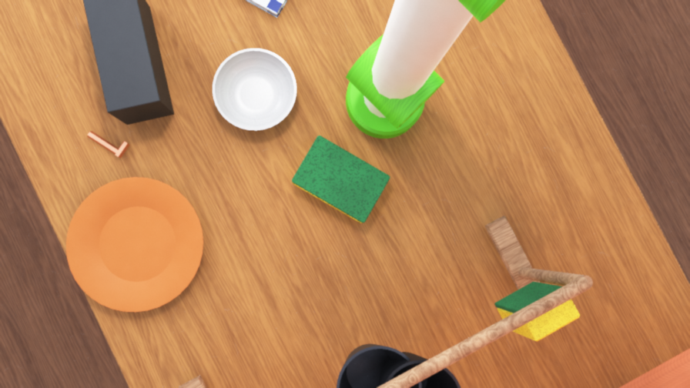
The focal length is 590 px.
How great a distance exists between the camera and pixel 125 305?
76.5 cm

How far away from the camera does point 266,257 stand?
79.4 centimetres

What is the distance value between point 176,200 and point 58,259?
964mm

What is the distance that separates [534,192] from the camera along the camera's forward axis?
2.703ft

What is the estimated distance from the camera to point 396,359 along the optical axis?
2.213ft

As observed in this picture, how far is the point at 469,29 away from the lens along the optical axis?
2.745 feet

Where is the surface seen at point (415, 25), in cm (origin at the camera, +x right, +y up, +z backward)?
(5.4, 13.0, -45.2)

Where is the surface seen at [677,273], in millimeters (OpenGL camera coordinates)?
(467, -112, -827)

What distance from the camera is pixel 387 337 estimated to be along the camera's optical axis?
0.796 metres

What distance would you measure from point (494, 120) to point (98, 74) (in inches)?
21.67

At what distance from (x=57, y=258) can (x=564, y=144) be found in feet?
4.336

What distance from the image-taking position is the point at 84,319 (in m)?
1.554

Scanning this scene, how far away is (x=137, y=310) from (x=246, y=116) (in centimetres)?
29.3

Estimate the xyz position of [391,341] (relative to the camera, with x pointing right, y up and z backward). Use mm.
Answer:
(63, -199, -796)

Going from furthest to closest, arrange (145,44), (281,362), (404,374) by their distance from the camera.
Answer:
(281,362) > (145,44) > (404,374)

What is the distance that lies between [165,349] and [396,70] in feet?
1.574

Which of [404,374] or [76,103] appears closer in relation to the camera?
[404,374]

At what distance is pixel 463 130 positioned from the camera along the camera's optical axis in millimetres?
825

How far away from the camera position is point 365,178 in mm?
783

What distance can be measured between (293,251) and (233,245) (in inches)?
3.19

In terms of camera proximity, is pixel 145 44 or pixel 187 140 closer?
pixel 145 44

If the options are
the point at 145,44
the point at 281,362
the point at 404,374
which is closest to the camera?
the point at 404,374

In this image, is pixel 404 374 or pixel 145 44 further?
pixel 145 44
